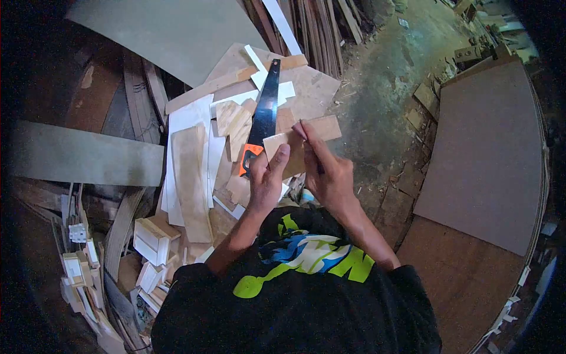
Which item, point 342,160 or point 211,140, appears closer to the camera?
point 342,160

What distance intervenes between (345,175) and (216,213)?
1.890ft

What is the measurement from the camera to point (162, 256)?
0.578m

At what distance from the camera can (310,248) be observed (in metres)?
0.329

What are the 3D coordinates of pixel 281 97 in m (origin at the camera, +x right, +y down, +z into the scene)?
(-0.021, -0.308, 0.641)

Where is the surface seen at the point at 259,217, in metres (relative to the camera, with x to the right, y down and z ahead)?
(-0.048, 0.067, 0.308)

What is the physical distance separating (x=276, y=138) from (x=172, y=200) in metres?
0.642

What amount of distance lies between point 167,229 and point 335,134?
83.1 cm

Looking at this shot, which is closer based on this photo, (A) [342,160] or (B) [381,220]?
(A) [342,160]

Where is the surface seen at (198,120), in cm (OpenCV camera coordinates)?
(-36.5, -24.0, 65.6)

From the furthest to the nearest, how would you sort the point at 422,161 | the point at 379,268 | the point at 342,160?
the point at 422,161
the point at 379,268
the point at 342,160

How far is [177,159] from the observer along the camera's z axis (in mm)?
624

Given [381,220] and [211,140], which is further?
[381,220]

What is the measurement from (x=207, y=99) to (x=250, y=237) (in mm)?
607

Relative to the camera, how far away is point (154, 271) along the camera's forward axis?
52.6 centimetres

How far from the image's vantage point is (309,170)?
0.270m

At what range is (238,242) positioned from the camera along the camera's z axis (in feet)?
1.052

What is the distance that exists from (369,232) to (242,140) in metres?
0.524

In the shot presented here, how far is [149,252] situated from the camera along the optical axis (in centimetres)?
55.1

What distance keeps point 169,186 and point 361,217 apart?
0.745m

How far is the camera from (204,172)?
66.4 centimetres

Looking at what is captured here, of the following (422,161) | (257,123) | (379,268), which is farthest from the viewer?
(422,161)

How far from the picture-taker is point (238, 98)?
0.643m
